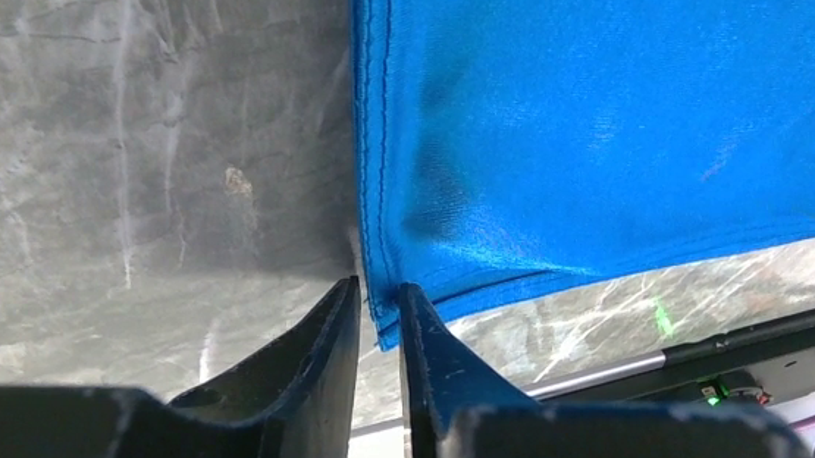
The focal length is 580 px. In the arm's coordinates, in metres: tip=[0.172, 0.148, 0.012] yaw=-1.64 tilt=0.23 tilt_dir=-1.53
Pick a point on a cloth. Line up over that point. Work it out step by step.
Cloth: pixel (614, 63)
Going straight down, the gripper lands at: (377, 285)
Gap right in the picture ≈ 0.052 m
Gap up in the picture ≈ 0.058 m
Picture right, in the arm's axes = (cos(yaw), sin(yaw)) = (cos(-1.64), sin(-1.64)) = (-0.069, -0.998)
Picture up, in the arm's axes = (-sin(yaw), cos(yaw)) = (0.998, -0.069)
Move = gap right * picture right + gap up * picture up = 0.052 * (-0.069, -0.998) + 0.058 * (0.998, -0.069) = (0.054, -0.056) m
Target = tip + move = (0.172, 0.148) + (0.054, -0.056) = (0.226, 0.092) m
Distance to move = sqrt(0.054^2 + (-0.056)^2) = 0.078 m
Lined up to begin with (within 0.02 m)? 0.078 >= 0.02, so no
